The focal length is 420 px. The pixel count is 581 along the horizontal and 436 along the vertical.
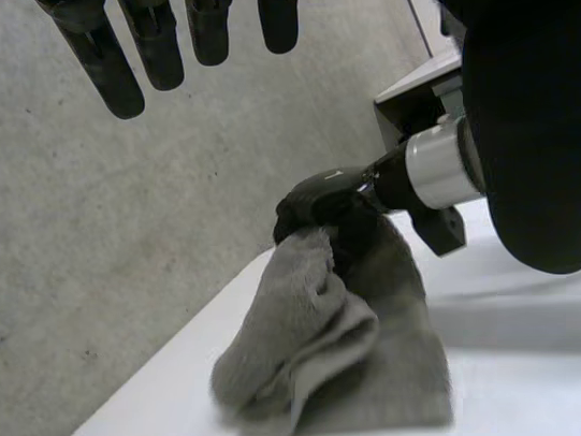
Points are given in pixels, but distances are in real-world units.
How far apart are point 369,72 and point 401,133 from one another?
0.989 feet

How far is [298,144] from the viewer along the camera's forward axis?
122.0cm

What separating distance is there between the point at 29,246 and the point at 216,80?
0.584 meters

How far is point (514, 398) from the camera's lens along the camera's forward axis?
308mm

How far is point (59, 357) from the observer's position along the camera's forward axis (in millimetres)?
613

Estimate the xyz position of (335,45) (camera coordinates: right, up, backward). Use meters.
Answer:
(0.169, 0.647, -1.568)

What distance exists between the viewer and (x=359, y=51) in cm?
173.2

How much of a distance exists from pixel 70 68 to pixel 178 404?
23.11 inches

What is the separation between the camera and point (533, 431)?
0.915ft

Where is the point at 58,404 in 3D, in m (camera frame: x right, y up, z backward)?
(-0.329, -0.264, -0.597)

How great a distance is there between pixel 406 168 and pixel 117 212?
565 millimetres

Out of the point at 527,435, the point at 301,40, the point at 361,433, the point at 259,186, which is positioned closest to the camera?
the point at 527,435

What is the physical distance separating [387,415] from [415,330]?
0.237ft

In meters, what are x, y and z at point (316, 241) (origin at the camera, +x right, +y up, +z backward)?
(0.021, -0.019, -0.352)

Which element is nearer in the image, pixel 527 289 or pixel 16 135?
pixel 527 289

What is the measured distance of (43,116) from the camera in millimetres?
674

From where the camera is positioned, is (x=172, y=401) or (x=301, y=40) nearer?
(x=172, y=401)

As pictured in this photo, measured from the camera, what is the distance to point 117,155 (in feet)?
2.496

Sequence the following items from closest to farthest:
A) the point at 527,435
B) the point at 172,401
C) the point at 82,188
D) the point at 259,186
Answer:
1. the point at 527,435
2. the point at 172,401
3. the point at 82,188
4. the point at 259,186

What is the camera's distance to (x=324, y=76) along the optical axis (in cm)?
144.4

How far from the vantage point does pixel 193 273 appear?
0.832 meters

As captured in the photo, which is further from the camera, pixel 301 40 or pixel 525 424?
pixel 301 40

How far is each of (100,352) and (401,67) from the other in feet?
6.350
